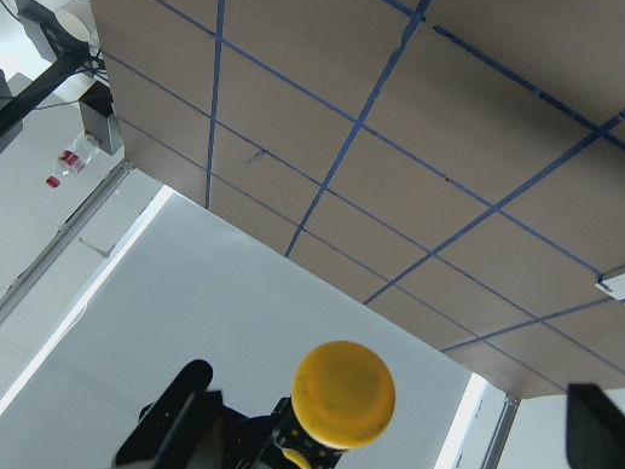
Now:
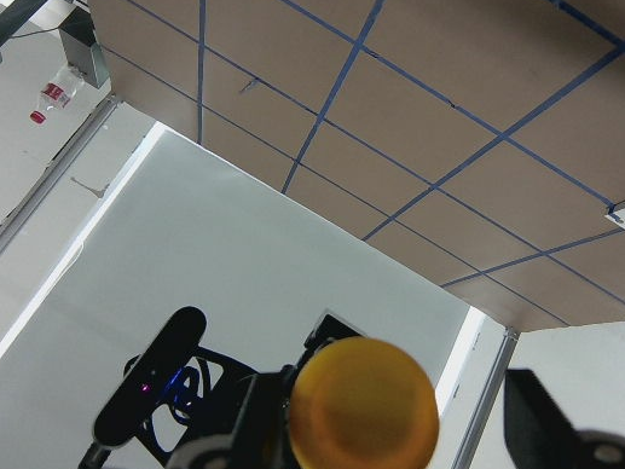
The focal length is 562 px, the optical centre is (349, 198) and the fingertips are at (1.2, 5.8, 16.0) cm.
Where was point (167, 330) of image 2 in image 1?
[178, 380]
